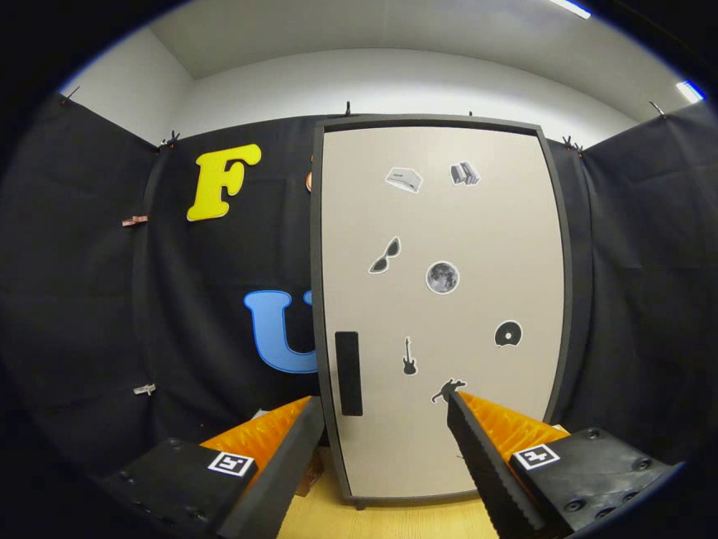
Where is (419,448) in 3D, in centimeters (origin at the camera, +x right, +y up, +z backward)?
(8.9, -32.5, -33.2)

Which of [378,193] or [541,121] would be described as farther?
[541,121]

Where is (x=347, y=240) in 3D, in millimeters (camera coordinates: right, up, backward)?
(-16, 45, -368)

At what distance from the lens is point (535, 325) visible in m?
0.318

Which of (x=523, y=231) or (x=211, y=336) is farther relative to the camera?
(x=211, y=336)

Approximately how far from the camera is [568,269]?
12.36 inches

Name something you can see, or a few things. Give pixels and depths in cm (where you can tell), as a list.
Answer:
- tall cabinet [441,304]: 34.3 cm
- dark vertical handle [347,374]: 35.3 cm
- light wooden table [375,527]

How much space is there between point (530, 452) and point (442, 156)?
15.95 inches

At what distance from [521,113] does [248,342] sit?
1.882m

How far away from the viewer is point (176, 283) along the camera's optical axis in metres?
0.909

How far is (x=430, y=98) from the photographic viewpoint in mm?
1095

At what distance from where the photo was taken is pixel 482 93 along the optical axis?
1.107 metres

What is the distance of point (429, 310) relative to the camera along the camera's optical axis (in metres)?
0.345

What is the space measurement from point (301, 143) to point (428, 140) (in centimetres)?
81.0

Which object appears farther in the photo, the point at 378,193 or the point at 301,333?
the point at 301,333

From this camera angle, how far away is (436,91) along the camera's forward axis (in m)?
1.104

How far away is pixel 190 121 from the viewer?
112.9cm

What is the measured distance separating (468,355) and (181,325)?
1.033 metres
